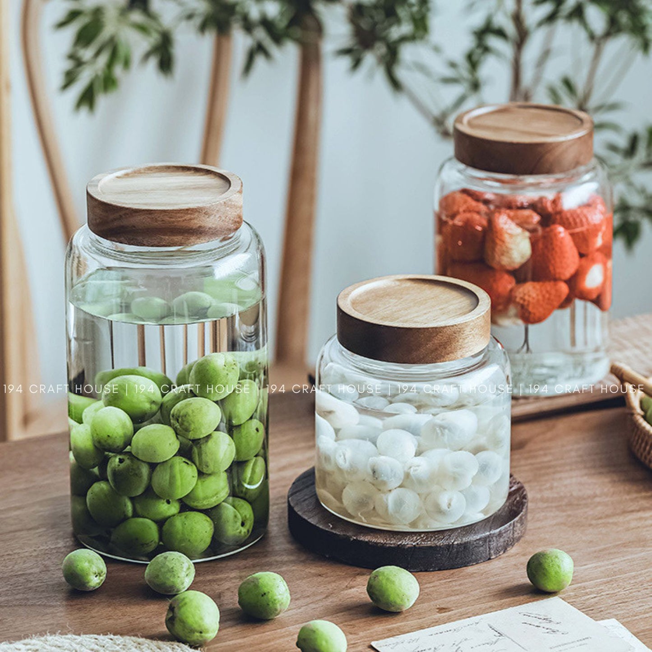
[request] What's the physical length of the white pickled fruit at [450, 429]?
[reply] Approximately 3.4cm.
[request] narrower than 5cm, the white pickled fruit at [450, 429]? (yes/no)
[reply] Yes.
[request] Measure longest side of the dark wood coaster at [403, 543].
[reply] around 13.9cm
[request] Which has the bigger maximum extent, the wooden lid at [164, 205] or the green fruit in jar at [135, 371]?
[reply] Probably the wooden lid.
